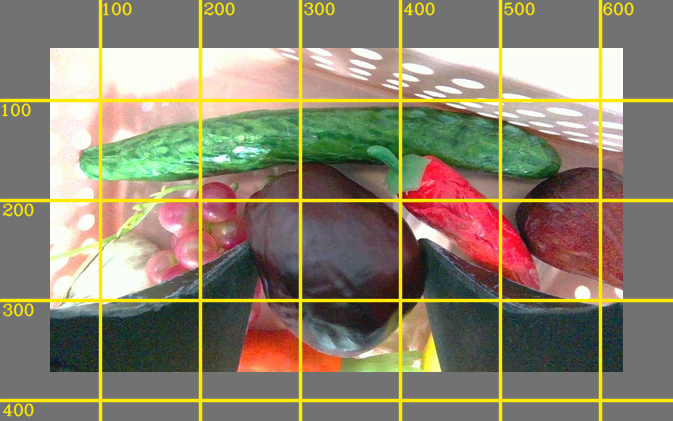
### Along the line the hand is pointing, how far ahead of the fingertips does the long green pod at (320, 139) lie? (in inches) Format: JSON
{"result_in": 0.8}

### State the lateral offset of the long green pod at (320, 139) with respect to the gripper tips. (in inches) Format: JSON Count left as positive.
{"left_in": 0.3}

